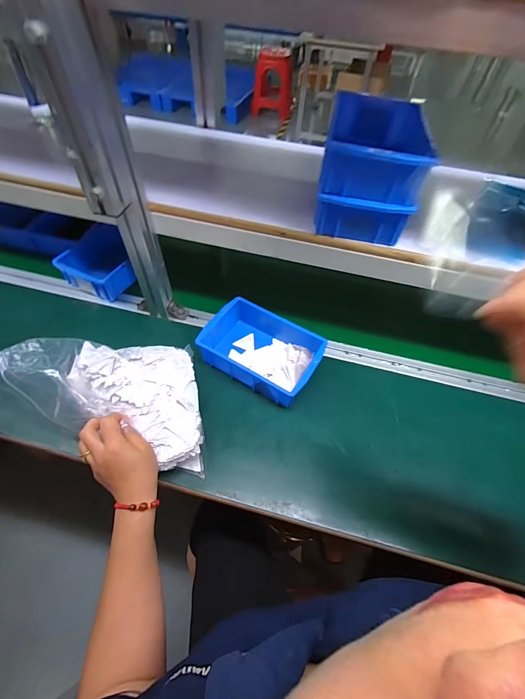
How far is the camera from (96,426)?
445mm

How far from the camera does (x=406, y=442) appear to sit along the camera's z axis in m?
0.541

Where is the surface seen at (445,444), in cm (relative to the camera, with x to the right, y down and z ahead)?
(29.7, 15.4, 52.8)

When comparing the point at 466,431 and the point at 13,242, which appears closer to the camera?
the point at 466,431

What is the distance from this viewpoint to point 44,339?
495 millimetres

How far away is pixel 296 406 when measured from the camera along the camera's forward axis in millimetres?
573

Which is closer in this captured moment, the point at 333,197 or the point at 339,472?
the point at 333,197

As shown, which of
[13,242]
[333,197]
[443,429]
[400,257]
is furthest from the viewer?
[13,242]

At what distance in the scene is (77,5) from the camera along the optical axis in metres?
0.316

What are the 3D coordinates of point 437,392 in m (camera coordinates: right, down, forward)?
(0.310, 0.076, 0.578)

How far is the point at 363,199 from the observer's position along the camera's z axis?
0.429m

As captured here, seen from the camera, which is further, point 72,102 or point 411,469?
point 411,469

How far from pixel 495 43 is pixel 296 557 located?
47.51 inches

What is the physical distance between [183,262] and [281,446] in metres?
0.567

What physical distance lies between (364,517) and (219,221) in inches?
19.86

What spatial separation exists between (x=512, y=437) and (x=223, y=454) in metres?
0.443

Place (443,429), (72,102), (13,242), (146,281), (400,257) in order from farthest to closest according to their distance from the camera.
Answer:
(13,242) > (146,281) > (443,429) > (400,257) > (72,102)

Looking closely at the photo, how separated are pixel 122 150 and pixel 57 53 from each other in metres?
0.116

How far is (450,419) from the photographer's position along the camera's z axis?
54.3 cm

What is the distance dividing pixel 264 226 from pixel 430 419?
42.1 centimetres

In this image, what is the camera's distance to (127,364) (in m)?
0.503

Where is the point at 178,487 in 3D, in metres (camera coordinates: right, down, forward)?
(-0.121, 0.200, 0.469)

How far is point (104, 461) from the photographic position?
0.429 m
